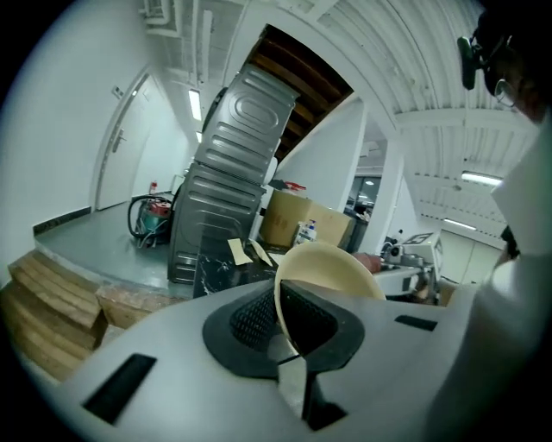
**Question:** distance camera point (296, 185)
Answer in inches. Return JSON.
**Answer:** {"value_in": 43.8}

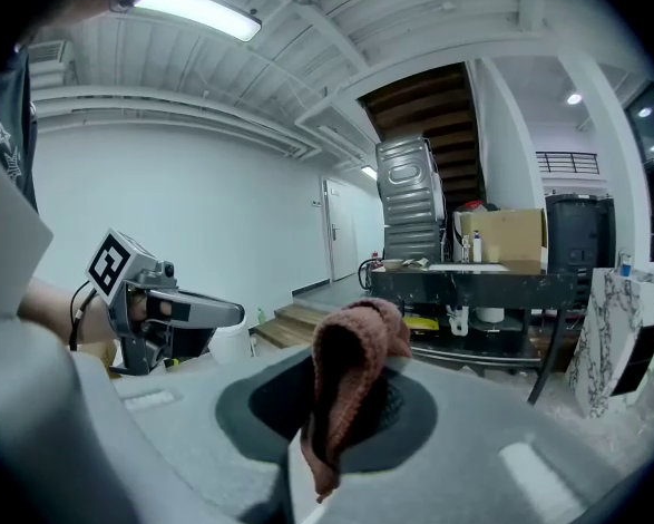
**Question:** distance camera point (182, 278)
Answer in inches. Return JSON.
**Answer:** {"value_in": 57.2}

